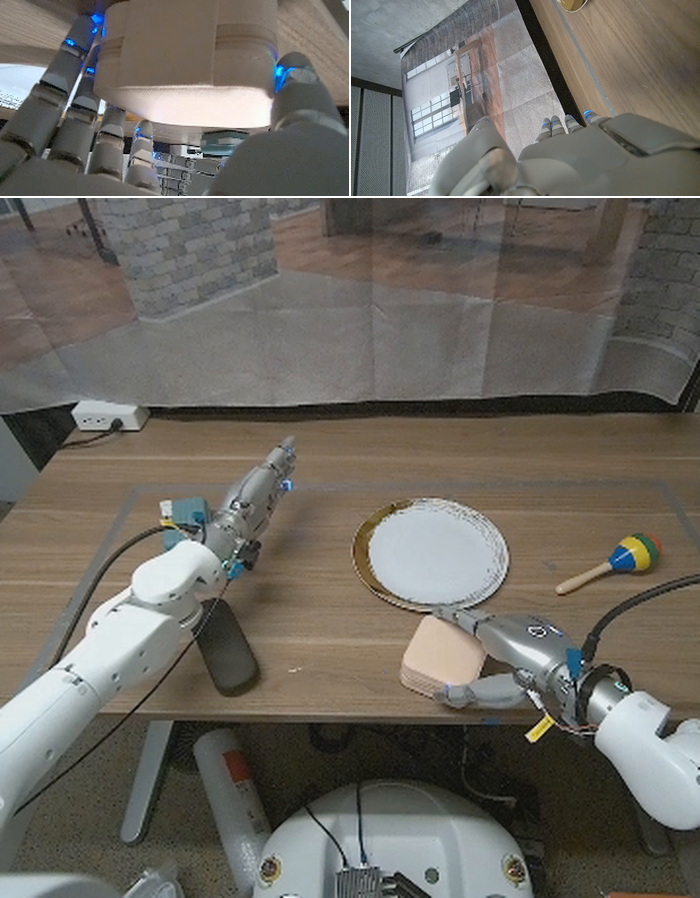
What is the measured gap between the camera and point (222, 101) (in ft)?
0.397

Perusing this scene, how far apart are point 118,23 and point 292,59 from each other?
8.1cm

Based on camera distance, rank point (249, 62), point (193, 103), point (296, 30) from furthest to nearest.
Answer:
point (296, 30) → point (193, 103) → point (249, 62)

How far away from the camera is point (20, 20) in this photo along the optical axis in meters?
0.165

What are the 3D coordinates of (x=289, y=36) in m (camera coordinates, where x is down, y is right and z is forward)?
(-0.037, 0.076, 0.177)

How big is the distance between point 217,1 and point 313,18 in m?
0.077

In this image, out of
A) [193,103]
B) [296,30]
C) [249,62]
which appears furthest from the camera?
[296,30]

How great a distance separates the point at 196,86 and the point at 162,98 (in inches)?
0.98

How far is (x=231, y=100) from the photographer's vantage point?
118mm

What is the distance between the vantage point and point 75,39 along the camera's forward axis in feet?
0.412

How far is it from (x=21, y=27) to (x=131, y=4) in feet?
0.329

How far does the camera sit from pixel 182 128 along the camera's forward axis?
1.958 feet

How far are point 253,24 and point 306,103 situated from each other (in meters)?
0.036

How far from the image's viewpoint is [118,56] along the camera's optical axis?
0.399 ft

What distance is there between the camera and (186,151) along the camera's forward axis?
1022 mm

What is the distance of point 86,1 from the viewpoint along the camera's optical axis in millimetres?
143

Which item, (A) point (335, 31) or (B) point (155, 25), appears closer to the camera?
(B) point (155, 25)

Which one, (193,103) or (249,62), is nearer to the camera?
(249,62)

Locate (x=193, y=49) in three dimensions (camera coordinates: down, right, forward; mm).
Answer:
(-19, 7, 109)

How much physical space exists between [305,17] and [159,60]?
3.79 inches

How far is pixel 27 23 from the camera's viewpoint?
0.168m

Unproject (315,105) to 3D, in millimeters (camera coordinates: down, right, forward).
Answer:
(3, 46, 88)

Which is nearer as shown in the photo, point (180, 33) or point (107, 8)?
point (180, 33)
